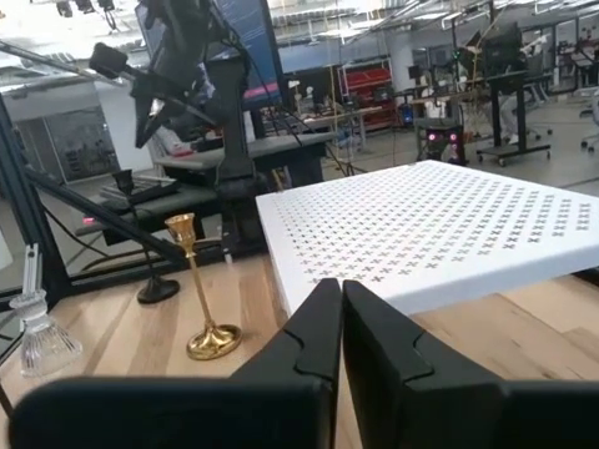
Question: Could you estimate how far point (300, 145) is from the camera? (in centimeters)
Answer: 120.8 centimeters.

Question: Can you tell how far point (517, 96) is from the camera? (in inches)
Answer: 169.1 inches.

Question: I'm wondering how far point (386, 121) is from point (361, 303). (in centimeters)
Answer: 473.7 centimeters.

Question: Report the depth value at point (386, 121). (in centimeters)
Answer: 457.3 centimeters.

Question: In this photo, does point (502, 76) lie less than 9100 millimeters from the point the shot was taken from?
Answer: Yes.

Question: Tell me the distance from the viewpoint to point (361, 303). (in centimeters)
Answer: 8.6 centimeters.

